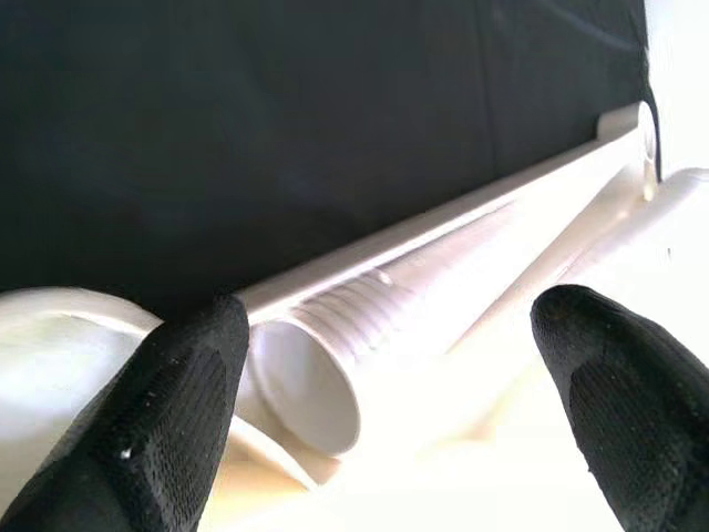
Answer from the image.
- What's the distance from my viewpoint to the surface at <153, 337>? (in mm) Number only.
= 74
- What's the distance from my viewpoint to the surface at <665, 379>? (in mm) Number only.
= 63
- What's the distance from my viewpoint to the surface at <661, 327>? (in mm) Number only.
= 73
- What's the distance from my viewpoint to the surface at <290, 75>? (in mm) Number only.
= 145
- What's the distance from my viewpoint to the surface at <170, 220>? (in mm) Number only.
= 116
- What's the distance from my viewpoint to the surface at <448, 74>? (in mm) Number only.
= 214
